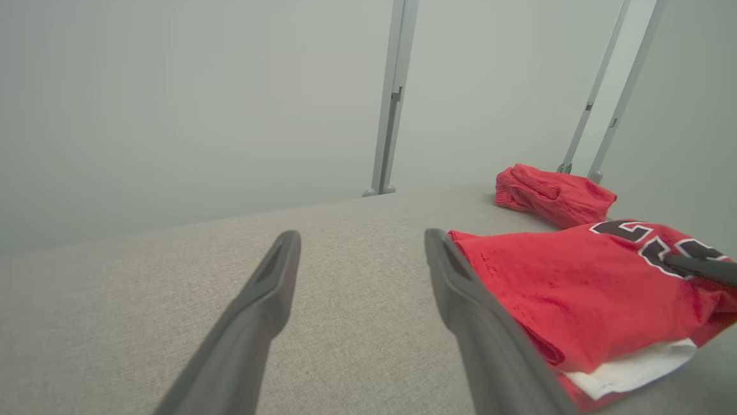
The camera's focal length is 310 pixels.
### Which sits in front relative to the camera, point (395,76) or point (318,396)?
(A) point (318,396) (B) point (395,76)
(A) point (318,396)

### Please report the distance between the lens and point (657,335).
(A) 0.751 m (B) 0.218 m (C) 0.117 m (D) 0.405 m
(B) 0.218 m

### Does point (406,41) appear closer to the camera than point (219,257) in this picture?
(A) Yes (B) No
(B) No

### Camera-to-point (364,102) range?
(A) 1.153 m (B) 1.778 m (C) 2.742 m (D) 0.747 m
(D) 0.747 m

### Let me know whether point (356,13) is farther from the camera than 1 m.
(A) Yes (B) No
(B) No

### What distance is there between point (356,13) and point (364,102)?
(A) 0.091 m (B) 0.180 m
(B) 0.180 m

